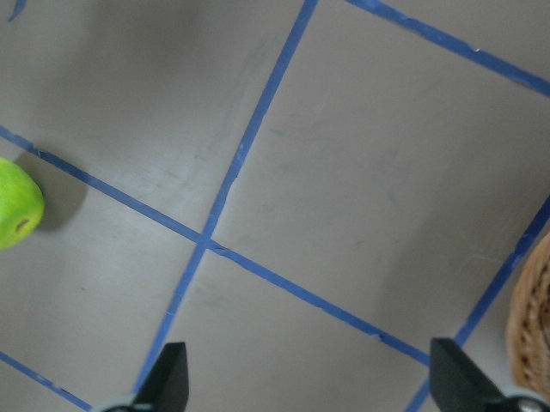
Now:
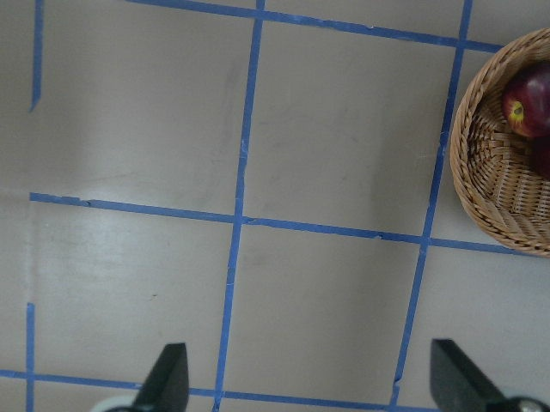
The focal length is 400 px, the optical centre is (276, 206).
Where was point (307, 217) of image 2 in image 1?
[291, 273]
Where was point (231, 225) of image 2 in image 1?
[194, 244]
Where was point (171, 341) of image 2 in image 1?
[86, 347]
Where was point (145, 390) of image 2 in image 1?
on the gripper
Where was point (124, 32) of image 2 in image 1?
out of view
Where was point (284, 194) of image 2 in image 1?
[272, 233]
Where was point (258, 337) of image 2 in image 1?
hidden
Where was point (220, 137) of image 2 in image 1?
[215, 131]
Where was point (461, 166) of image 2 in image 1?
[530, 306]
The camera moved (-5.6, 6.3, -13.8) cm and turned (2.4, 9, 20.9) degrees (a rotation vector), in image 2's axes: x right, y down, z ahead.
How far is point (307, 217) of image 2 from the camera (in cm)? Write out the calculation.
Same point in image 1: (291, 273)
Lens distortion: small
Corrected for the turn = (291, 273) rotated by (-2.4, -9, -20.9) degrees = (255, 292)
Parallax in y = 292 - 217 = 75 px
Pixels from centre = 292 - 206 = 86 px
Depth = (focal length * move down - pixels from centre * move ahead) / parallax = (400 * 6.3 - 86 * (-13.8)) / 75 = (2520 - (-1186.8)) / 75 = 3706.8 / 75 = 49.4 cm
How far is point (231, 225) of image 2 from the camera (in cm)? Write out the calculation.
Same point in image 1: (194, 244)
Lens distortion: small
Corrected for the turn = (194, 244) rotated by (-2.4, -9, -20.9) degrees = (150, 302)
Parallax in x = 150 - 231 = -81 px
Pixels from centre = 150 - 276 = -126 px
Depth = (focal length * move right - pixels from centre * move ahead) / parallax = (400 * (-5.6) - (-126) * (-13.8)) / (-81) = (-2240 - 1738.8) / (-81) = -3978.8 / (-81) = 49.1 cm
